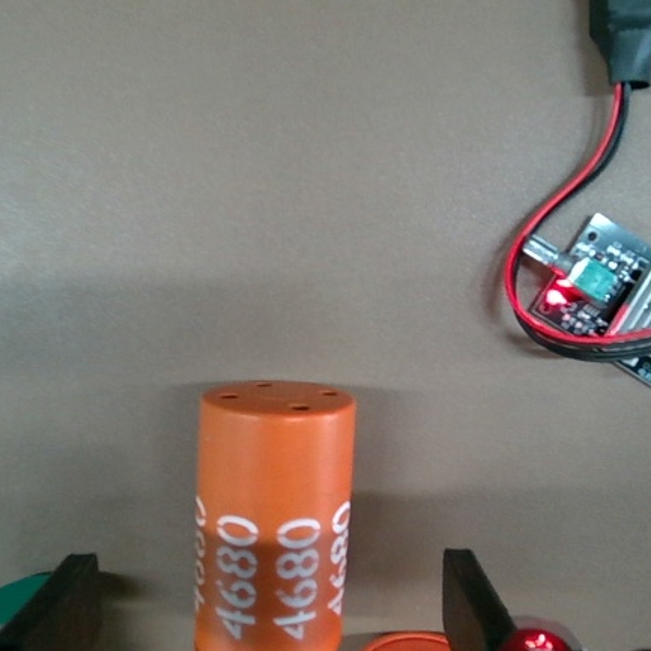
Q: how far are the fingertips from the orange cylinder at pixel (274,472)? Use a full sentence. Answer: The gap between the jaw tips and the orange cylinder at pixel (274,472) is about 3.0 centimetres.
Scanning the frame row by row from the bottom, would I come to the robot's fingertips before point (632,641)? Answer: No.
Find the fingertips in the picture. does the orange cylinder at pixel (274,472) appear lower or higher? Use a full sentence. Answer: In the picture, the orange cylinder at pixel (274,472) appears higher than the fingertips.
